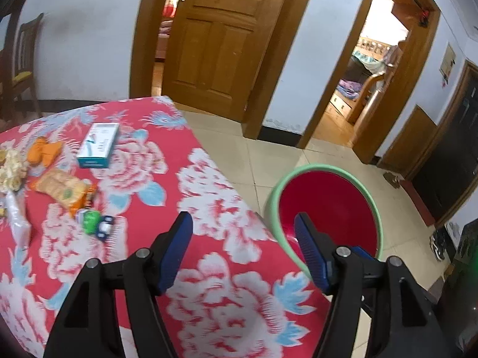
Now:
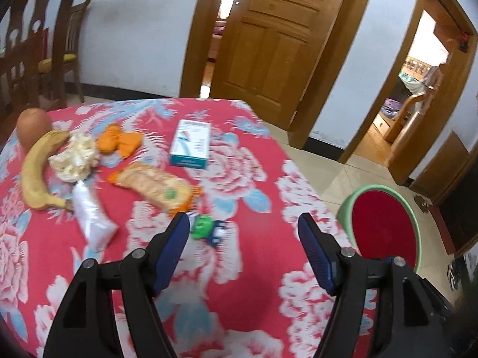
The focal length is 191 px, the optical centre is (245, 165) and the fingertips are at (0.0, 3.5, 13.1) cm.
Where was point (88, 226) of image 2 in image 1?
[13, 228]
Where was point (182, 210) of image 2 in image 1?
[76, 208]
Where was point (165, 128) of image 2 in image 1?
[82, 133]
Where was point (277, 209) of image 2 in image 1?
[172, 201]
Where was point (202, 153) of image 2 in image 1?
[103, 152]
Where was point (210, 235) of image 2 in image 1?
[97, 230]
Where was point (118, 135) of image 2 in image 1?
[42, 146]
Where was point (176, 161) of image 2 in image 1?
[83, 163]
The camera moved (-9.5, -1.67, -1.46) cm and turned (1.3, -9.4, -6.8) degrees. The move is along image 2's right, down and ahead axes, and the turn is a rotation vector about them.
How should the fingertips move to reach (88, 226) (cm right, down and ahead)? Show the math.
In image 1: (13, 228)
Lens distortion: too large to triangulate
Depth by eye ≈ 12.0 cm
Right of the camera ≈ -13.9 cm
Down from the camera ≈ 5.5 cm
Offset = (right, down, depth) − fingertips = (-13.9, 5.5, 12.0) − (0.0, 3.5, 13.1) = (-13.9, 2.0, -1.1) cm
Between the fingers? no
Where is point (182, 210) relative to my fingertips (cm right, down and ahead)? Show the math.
In image 1: (76, 208)
Lens distortion: too large to triangulate
Depth by eye ≈ 18.0 cm
Right of the camera ≈ -6.3 cm
Down from the camera ≈ 4.6 cm
Offset = (right, down, depth) − fingertips = (-6.3, 4.6, 18.0) − (0.0, 3.5, 13.1) = (-6.3, 1.1, 4.9) cm
Between the fingers? no
